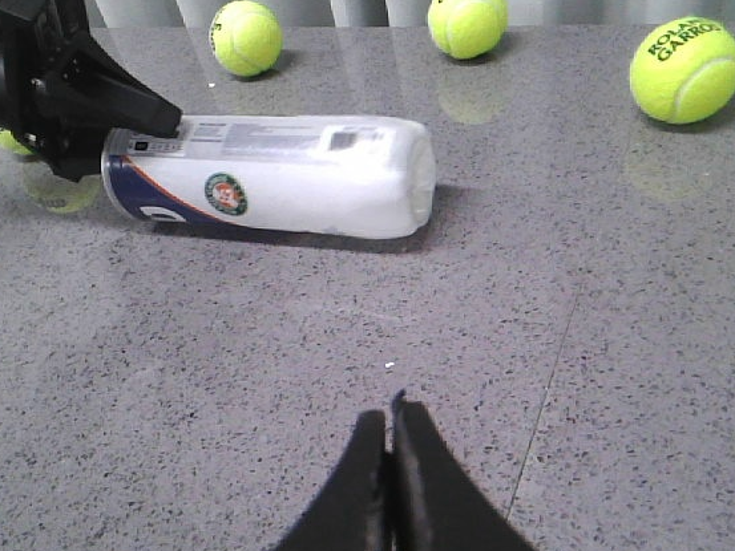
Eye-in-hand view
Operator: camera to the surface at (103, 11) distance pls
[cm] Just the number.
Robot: 85.8
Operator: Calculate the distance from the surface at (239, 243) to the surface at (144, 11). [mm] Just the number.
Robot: 559
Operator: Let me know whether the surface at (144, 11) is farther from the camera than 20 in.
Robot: yes
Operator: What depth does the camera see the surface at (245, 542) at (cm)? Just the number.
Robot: 26.6
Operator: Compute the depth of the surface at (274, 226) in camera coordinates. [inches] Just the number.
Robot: 16.0
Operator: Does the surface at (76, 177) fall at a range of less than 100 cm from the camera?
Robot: yes
